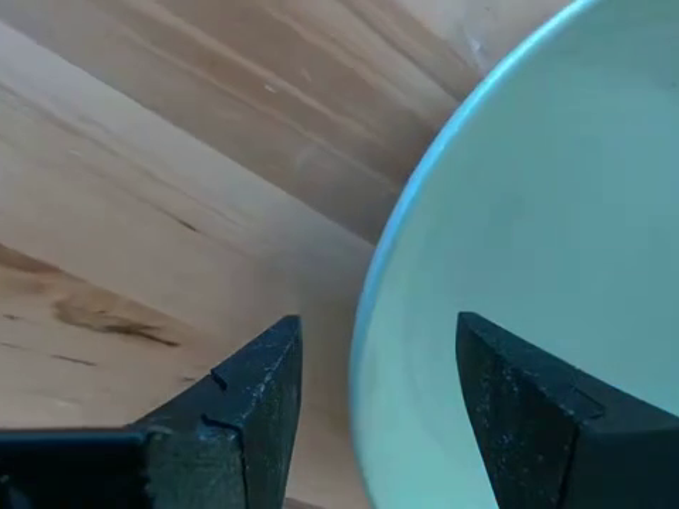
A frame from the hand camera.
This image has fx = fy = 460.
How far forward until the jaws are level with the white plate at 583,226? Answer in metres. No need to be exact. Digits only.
0.04
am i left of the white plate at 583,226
Yes
